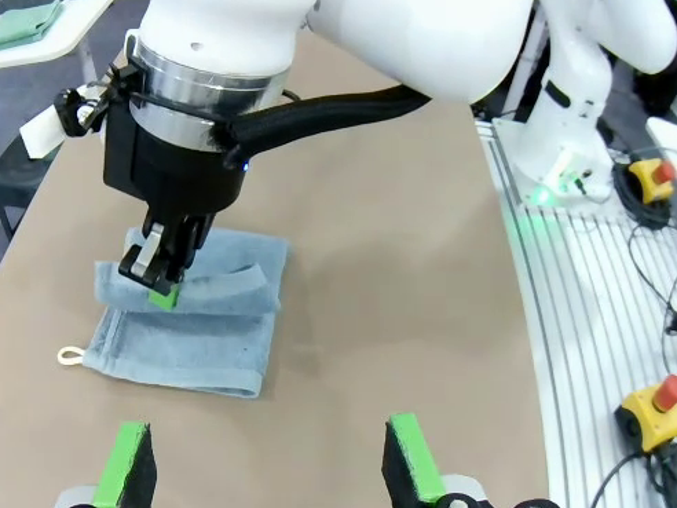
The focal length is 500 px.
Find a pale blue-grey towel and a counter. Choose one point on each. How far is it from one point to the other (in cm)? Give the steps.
Pale blue-grey towel: pixel (229, 342), depth ≈ 47.7 cm
Counter: pixel (379, 238), depth ≈ 54.9 cm
Difference across the image ≈ 19.5 cm
Depth difference = 54.9 − 47.7 = 7.2 cm
Straight-line distance = √(difference across the image² + depth difference²) = √(19.5² + 7.2²) = 20.8 cm
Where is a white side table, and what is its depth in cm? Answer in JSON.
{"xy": [36, 47], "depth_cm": 86.8}
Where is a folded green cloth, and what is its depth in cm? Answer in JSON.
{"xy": [21, 25], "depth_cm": 88.6}
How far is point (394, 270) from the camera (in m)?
0.523
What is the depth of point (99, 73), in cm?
235.5
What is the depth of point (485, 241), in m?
0.547
